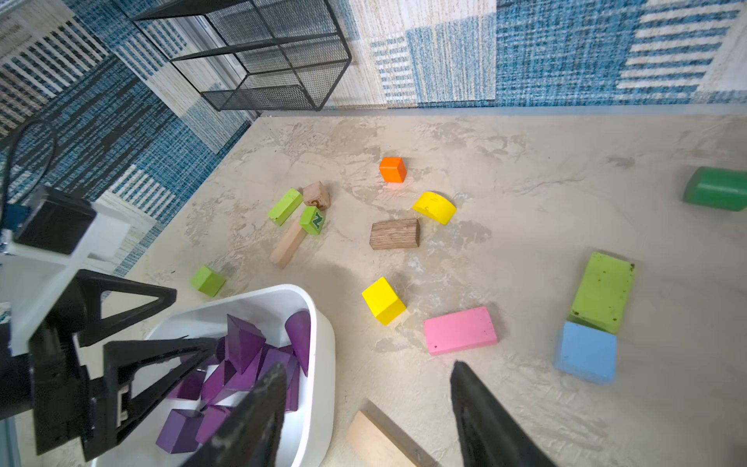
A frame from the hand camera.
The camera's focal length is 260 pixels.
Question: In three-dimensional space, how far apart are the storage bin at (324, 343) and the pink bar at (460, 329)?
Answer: about 0.130 metres

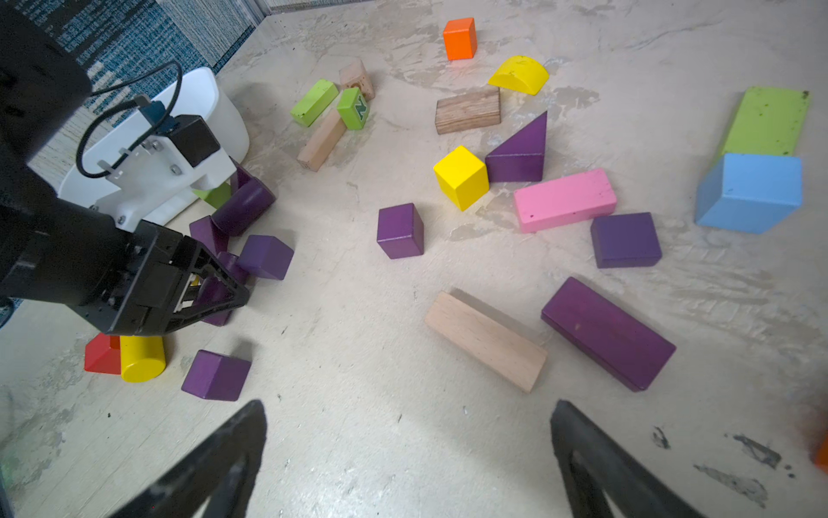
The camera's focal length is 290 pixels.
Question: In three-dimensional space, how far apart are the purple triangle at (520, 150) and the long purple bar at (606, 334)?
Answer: about 0.128 metres

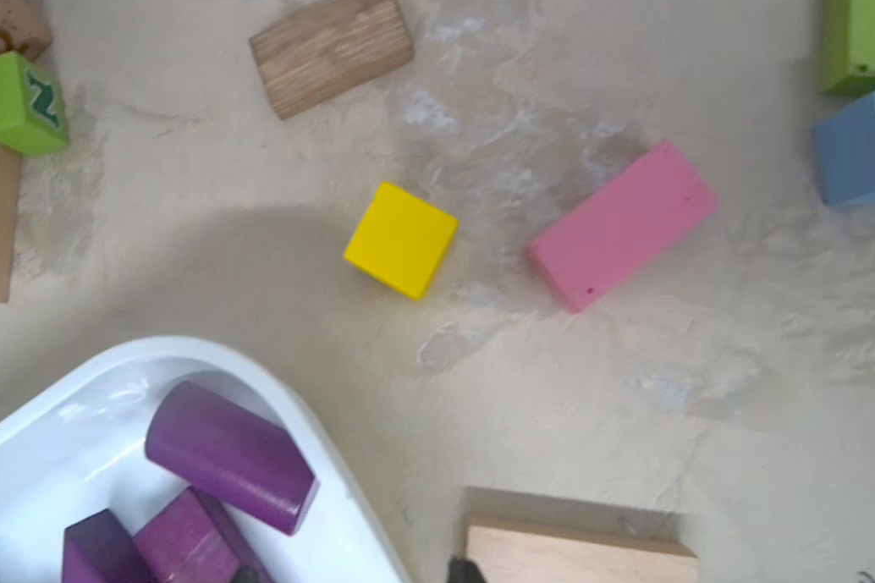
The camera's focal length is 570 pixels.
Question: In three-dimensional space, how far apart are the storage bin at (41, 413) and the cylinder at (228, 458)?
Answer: about 0.061 metres

